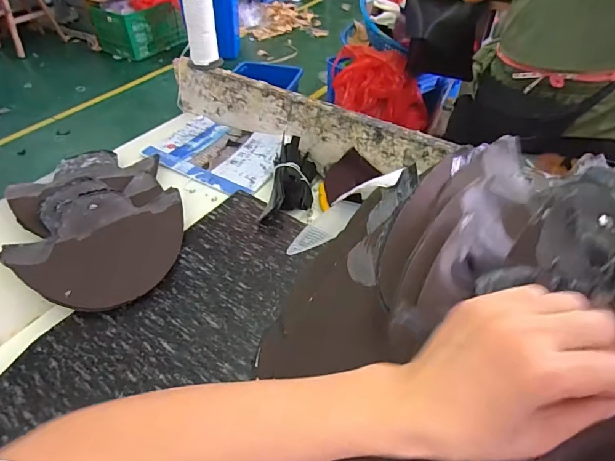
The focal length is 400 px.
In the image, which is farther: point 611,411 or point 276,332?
point 276,332

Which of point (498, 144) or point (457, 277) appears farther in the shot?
point (498, 144)

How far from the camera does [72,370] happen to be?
0.343m

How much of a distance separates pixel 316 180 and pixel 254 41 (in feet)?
7.954

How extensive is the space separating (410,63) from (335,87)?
1.222 ft

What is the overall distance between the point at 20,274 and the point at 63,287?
5.2 cm

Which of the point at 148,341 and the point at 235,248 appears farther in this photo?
the point at 235,248

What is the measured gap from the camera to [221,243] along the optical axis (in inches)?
18.13

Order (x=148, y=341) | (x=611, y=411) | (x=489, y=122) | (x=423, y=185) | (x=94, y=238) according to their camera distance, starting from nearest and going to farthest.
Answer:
1. (x=611, y=411)
2. (x=423, y=185)
3. (x=148, y=341)
4. (x=94, y=238)
5. (x=489, y=122)

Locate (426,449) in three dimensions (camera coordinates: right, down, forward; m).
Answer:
(0.061, 0.112, 0.209)

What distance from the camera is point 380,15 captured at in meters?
1.654

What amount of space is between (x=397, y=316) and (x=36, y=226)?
433mm

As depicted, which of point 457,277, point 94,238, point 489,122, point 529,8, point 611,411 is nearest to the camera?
point 611,411

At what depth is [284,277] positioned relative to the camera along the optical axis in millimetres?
426

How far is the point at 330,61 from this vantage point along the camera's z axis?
1777mm

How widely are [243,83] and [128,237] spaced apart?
292mm

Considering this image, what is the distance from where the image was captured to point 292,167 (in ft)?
1.740

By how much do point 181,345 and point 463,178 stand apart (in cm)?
29.3

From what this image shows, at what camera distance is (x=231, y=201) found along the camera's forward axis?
20.17 inches

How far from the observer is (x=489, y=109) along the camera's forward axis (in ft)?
3.381

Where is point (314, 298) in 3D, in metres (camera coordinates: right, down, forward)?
(0.005, 0.061, 0.361)

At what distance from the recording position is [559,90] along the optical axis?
95.5 centimetres

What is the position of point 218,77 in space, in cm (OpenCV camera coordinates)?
(-13.9, -24.0, 60.7)
